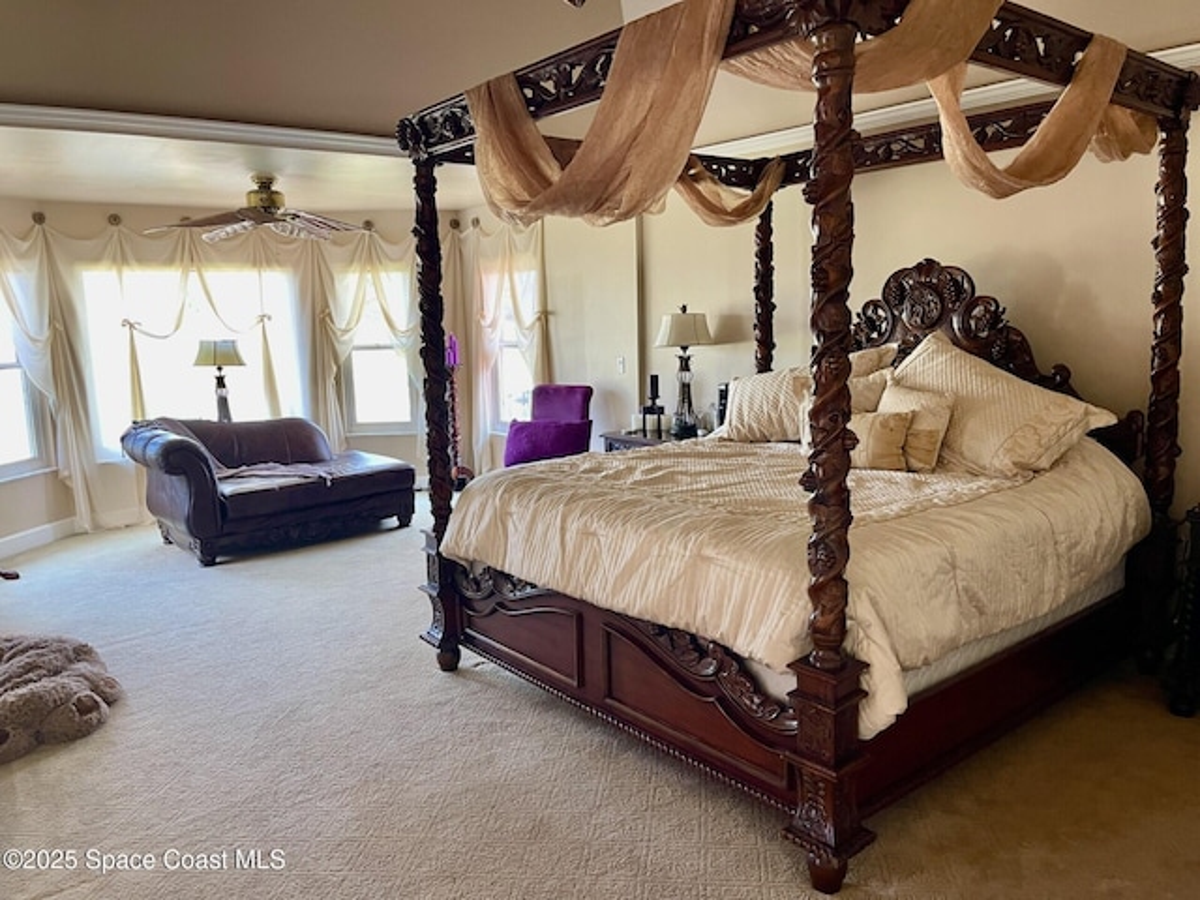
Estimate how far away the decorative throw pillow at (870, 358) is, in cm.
438.3
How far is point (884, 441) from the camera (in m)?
3.680
